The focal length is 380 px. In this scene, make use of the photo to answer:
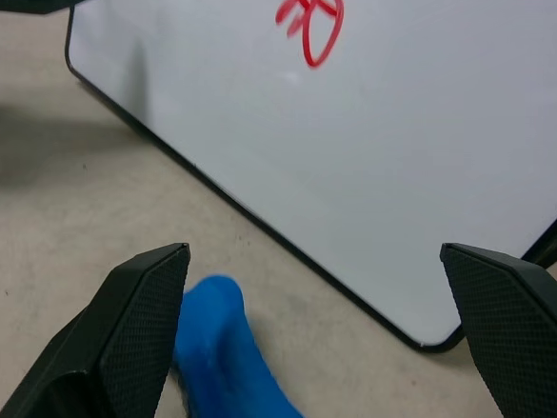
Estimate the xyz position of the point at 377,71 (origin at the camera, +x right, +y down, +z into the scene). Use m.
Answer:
(0.039, -0.055, 0.150)

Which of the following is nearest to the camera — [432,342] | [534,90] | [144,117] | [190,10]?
[534,90]

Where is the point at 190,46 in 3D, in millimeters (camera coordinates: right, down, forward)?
(-47, -87, 201)

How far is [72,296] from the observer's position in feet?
0.470

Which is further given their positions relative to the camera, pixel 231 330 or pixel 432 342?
pixel 432 342

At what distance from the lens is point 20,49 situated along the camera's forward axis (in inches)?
11.73

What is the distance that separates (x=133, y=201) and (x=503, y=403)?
177 mm

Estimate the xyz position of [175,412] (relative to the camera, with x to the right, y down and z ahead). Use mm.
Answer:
(-34, 68, 122)

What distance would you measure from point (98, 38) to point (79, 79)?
4.1cm

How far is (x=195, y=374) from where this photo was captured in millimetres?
117

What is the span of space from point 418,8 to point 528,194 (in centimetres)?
7.8

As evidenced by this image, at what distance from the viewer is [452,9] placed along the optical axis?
0.132m

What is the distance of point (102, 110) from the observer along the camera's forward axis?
0.851 ft

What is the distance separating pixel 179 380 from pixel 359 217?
9.8cm

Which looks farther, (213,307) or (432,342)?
(432,342)

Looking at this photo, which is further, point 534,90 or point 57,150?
point 57,150

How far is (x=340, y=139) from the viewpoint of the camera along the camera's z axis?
0.165 metres

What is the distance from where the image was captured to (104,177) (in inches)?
8.08

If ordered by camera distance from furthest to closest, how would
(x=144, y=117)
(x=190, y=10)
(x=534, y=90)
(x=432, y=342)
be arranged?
1. (x=144, y=117)
2. (x=190, y=10)
3. (x=432, y=342)
4. (x=534, y=90)

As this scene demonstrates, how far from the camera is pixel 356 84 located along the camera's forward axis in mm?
156

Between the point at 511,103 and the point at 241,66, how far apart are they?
0.389 feet

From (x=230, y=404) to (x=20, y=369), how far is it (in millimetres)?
69

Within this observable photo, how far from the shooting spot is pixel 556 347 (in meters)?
0.061
